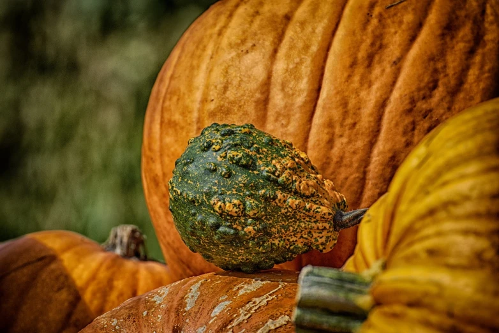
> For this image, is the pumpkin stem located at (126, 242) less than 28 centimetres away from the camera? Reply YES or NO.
NO
